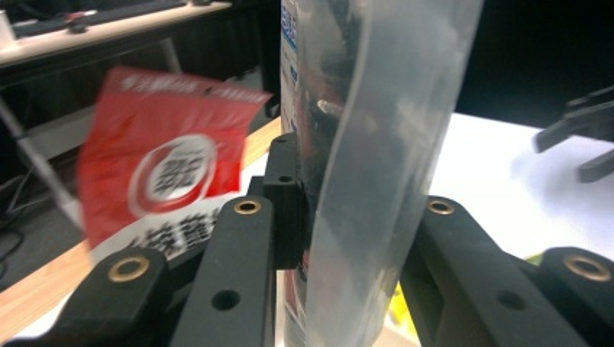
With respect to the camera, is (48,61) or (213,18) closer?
(48,61)

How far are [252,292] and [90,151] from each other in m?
0.17

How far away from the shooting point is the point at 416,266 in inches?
2.94

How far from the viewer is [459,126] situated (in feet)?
1.81

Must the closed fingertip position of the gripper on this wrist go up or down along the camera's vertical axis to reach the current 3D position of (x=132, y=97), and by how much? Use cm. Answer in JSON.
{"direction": "up", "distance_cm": 4.0}

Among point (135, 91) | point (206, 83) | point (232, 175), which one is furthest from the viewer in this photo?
point (232, 175)

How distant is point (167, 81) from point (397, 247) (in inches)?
7.27

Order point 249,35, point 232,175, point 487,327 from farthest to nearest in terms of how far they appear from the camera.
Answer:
point 249,35 → point 232,175 → point 487,327

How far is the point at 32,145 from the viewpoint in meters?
1.34

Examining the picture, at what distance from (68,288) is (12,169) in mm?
1617

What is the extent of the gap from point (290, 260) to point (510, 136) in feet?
1.80

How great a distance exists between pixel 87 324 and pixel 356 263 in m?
0.05

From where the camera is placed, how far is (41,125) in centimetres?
139.7

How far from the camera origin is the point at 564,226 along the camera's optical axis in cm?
35.0

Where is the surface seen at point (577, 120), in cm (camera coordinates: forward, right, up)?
(35.6, 30.8, 6.1)

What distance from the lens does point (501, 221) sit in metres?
0.36

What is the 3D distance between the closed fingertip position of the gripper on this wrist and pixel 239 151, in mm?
196

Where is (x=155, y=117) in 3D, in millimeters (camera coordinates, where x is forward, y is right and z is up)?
(198, -96, 36)

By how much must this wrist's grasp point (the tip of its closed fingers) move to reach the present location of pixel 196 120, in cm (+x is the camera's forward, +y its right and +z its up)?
(12.1, -8.5, 3.4)

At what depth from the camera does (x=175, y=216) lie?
0.24 m

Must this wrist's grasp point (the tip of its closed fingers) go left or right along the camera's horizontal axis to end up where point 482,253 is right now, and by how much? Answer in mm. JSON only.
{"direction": "right", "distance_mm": 30}

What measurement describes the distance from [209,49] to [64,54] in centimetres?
139.5

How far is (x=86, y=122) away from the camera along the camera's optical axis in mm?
1488

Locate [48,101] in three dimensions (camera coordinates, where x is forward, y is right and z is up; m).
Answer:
(1.441, -1.196, 0.333)

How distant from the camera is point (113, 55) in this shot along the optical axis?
3.891 feet

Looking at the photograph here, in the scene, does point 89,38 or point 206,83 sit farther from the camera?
point 89,38

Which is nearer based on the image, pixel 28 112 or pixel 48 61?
pixel 48 61
